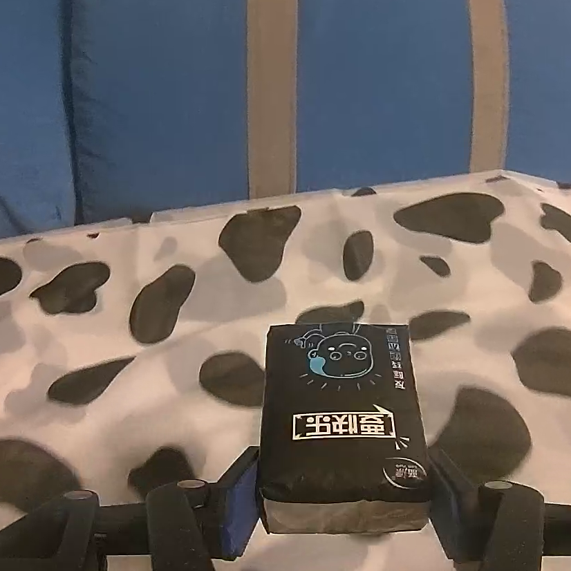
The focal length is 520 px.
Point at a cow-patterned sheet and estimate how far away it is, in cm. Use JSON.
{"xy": [558, 296], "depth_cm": 39.9}
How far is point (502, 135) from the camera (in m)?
0.485
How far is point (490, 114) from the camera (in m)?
0.472
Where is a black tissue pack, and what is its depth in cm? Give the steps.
Location: (344, 421)
Opposite edges: (261, 428), (422, 428)
Apparent size = 422 − 261 = 161 px
Actual size ≈ 4.4 cm
Distance from the camera = focal length × actual size / apparent size = 520 × 4.4 / 161 = 14.2 cm
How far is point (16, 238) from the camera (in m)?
0.399
